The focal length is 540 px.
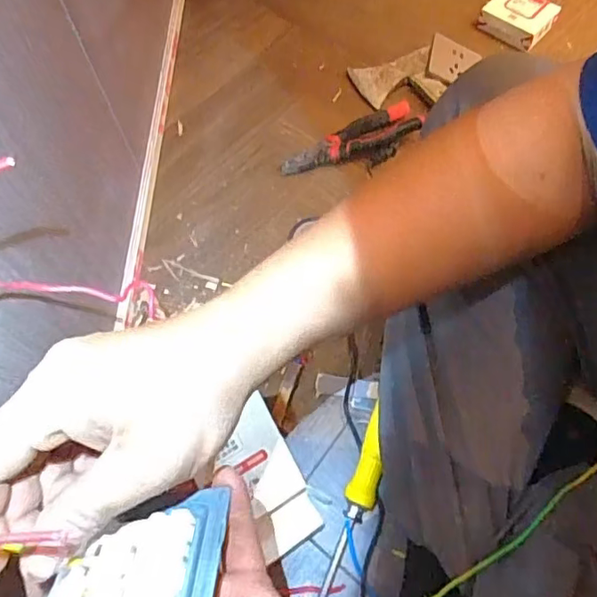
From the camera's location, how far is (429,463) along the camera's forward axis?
423 millimetres

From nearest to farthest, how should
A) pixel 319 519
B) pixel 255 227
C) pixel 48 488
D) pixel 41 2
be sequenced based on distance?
pixel 48 488 → pixel 41 2 → pixel 319 519 → pixel 255 227

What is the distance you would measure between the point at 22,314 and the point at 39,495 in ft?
0.546

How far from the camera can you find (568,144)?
0.894 ft

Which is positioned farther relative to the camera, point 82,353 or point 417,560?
point 417,560

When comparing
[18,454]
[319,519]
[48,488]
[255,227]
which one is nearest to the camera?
[18,454]

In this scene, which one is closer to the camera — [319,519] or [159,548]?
[159,548]

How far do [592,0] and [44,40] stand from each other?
765mm

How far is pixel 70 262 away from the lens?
0.465m

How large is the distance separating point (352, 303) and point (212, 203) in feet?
1.290

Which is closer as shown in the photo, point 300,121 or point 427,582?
point 427,582

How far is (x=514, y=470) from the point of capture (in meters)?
0.402

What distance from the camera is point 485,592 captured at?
0.398m

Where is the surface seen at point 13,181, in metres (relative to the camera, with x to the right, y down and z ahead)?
(-0.188, -0.082, 0.374)

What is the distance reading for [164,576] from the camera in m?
0.272

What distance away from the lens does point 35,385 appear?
0.826ft

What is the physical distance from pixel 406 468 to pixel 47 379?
283mm

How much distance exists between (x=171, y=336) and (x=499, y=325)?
240 mm

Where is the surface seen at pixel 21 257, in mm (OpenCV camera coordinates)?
(-186, -33, 391)

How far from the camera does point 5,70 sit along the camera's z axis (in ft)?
1.178

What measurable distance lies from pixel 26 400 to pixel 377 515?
339 mm

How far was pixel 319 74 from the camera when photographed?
0.690 meters

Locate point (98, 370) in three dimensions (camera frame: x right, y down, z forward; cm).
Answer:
(-8.3, 2.7, 25.1)
